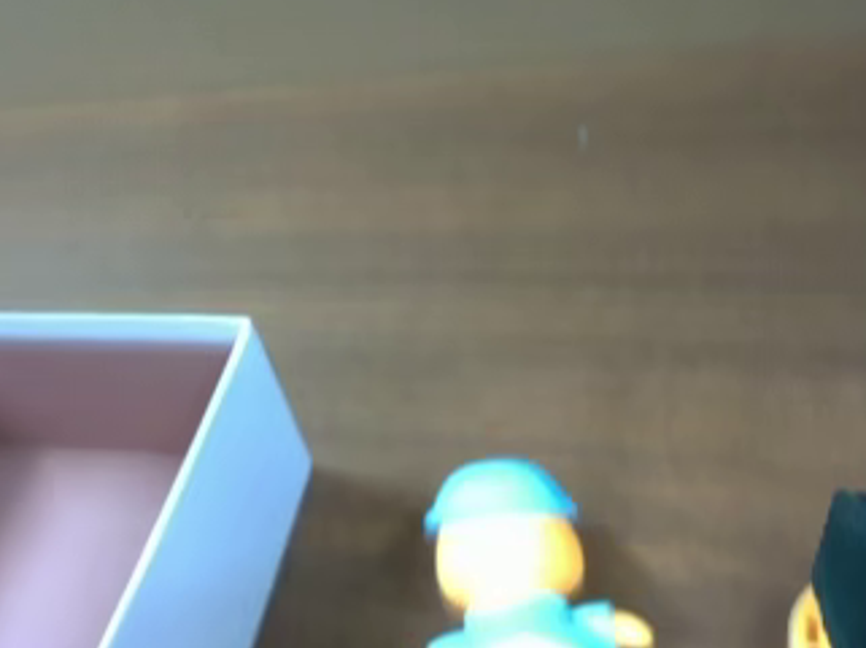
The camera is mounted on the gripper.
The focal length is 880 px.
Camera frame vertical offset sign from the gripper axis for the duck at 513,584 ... down
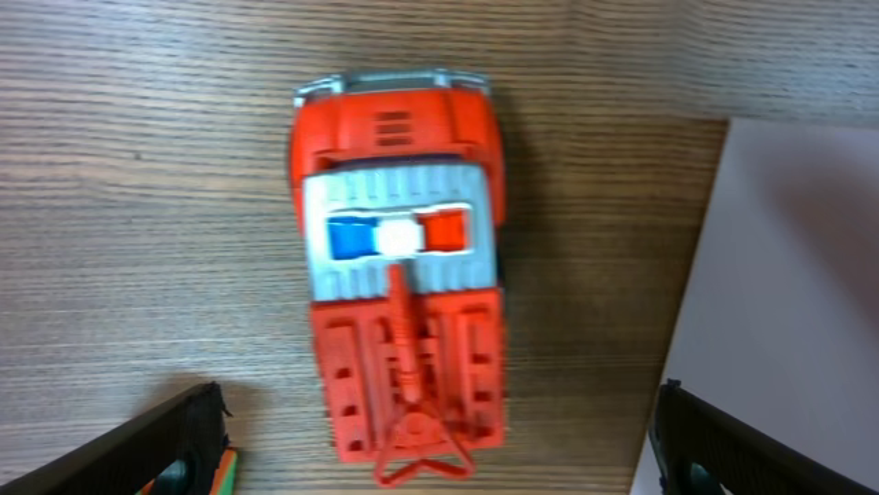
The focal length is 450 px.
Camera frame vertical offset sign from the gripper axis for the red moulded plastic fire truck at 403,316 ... up
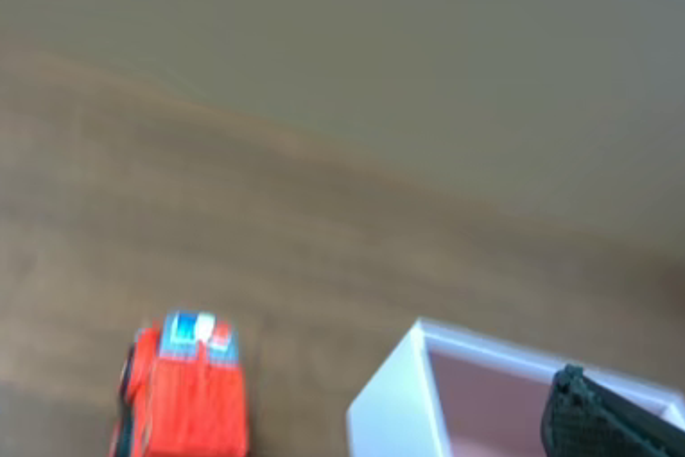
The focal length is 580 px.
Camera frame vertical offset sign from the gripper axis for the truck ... down
